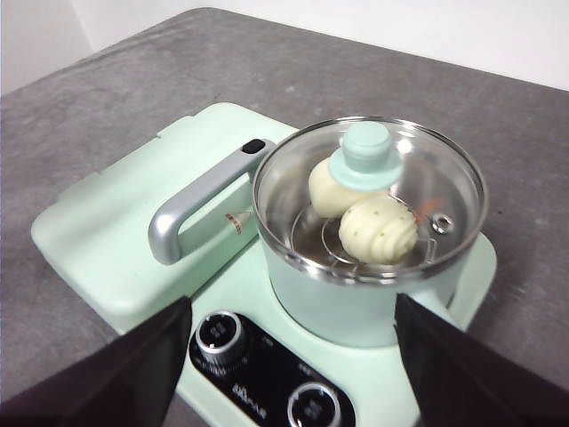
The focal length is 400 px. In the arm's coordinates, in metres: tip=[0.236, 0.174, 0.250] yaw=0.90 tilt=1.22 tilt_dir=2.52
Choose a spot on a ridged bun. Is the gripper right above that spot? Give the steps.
Ridged bun: pixel (381, 229)
Spot straight below the gripper: below the picture
Error right in the picture ≈ 0.050 m
Error up in the picture ≈ 0.128 m
Picture right, in the arm's axes = (cos(yaw), sin(yaw)) = (cos(0.90), sin(0.90)) = (0.622, 0.783)
Picture up, in the arm's axes = (-sin(yaw), cos(yaw)) = (-0.783, 0.622)
Move = error right × picture right + error up × picture up = 0.050 × (0.622, 0.783) + 0.128 × (-0.783, 0.622) = (-0.069, 0.119) m
New position = tip + move = (0.236, 0.174) + (-0.069, 0.119) = (0.167, 0.293) m
Length of the move = √((-0.069)² + 0.119²) = 0.138 m
Lined up (within 0.02 m)? 0.138 ≥ 0.02, so no
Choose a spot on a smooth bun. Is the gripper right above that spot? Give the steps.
Smooth bun: pixel (331, 190)
Spot straight below the gripper: below the picture
Error right in the picture ≈ 0.018 m
Error up in the picture ≈ 0.173 m
Picture right, in the arm's axes = (cos(yaw), sin(yaw)) = (cos(0.90), sin(0.90)) = (0.622, 0.783)
Picture up, in the arm's axes = (-sin(yaw), cos(yaw)) = (-0.783, 0.622)
Move = error right × picture right + error up × picture up = 0.018 × (0.622, 0.783) + 0.173 × (-0.783, 0.622) = (-0.124, 0.122) m
New position = tip + move = (0.236, 0.174) + (-0.124, 0.122) = (0.112, 0.296) m
Length of the move = √((-0.124)² + 0.122²) = 0.174 m
Lined up (within 0.02 m)? 0.174 ≥ 0.02, so no
